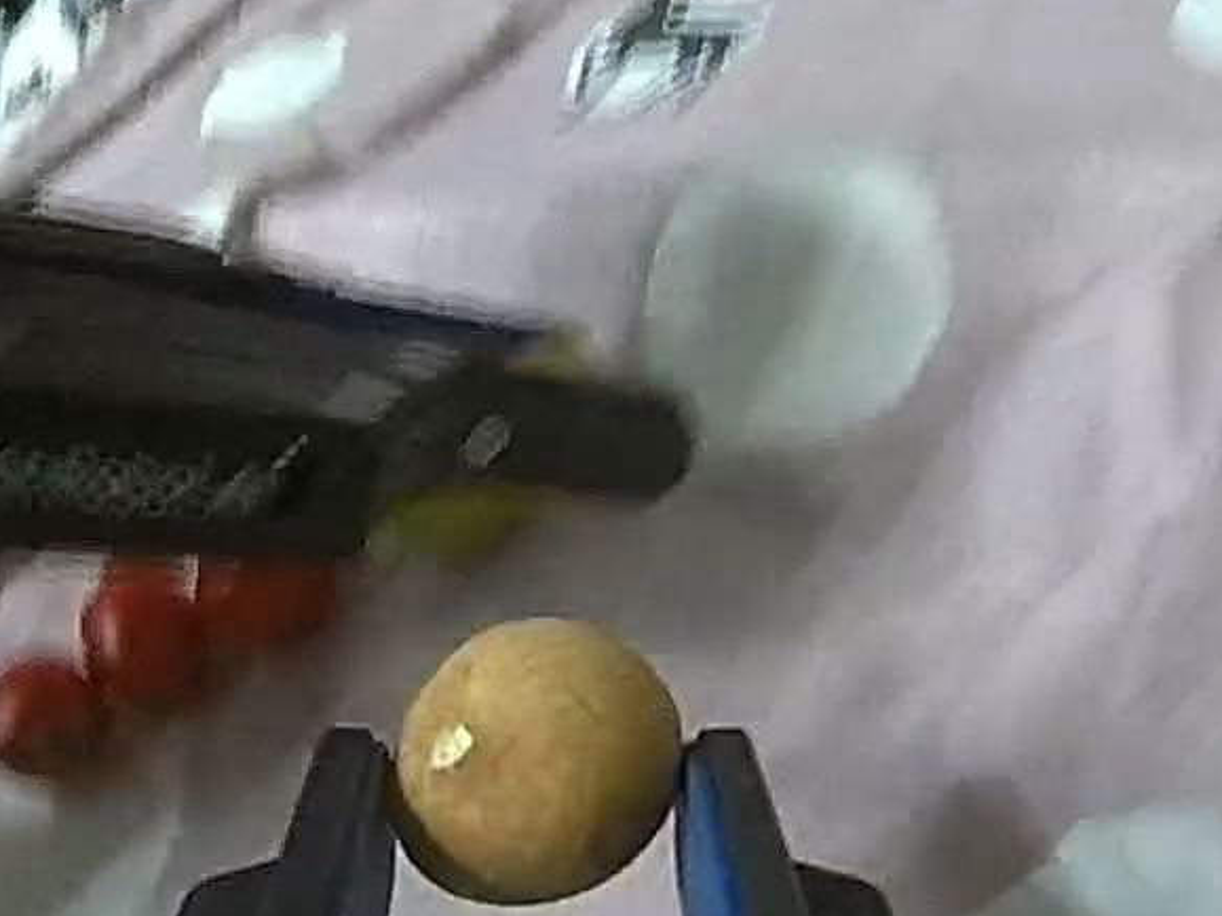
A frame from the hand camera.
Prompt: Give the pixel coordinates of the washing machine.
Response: Not in view

